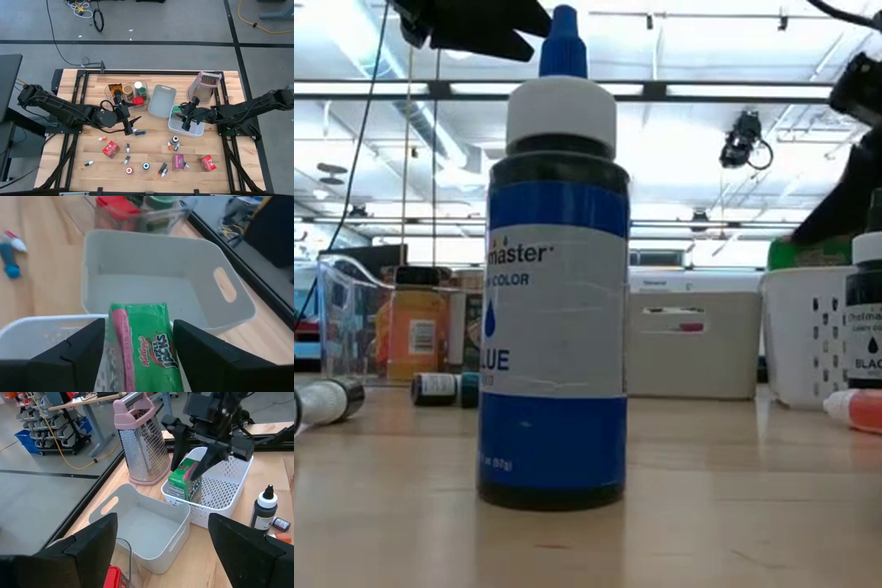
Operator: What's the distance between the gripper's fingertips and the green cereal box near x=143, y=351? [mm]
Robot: Close to 20 mm.
